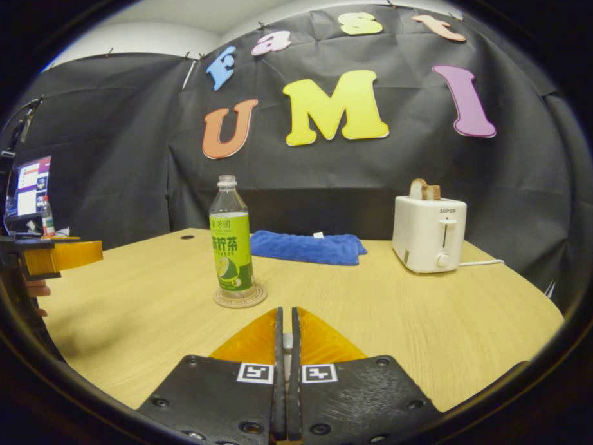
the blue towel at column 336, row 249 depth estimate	21.6 inches
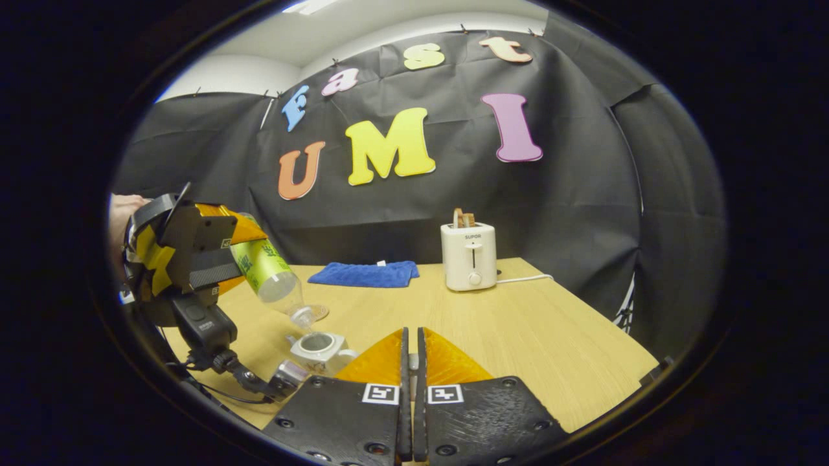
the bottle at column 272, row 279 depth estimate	7.6 inches
